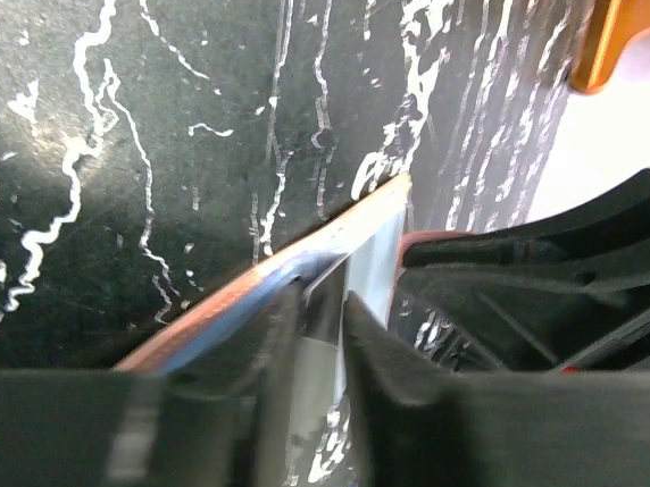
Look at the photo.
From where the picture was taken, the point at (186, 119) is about 98 mm away.
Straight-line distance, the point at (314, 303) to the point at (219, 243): 54 mm.
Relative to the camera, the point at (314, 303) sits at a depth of 164 mm.
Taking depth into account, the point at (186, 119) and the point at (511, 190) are 438 mm apart.
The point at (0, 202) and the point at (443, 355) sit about 444 mm from each other.
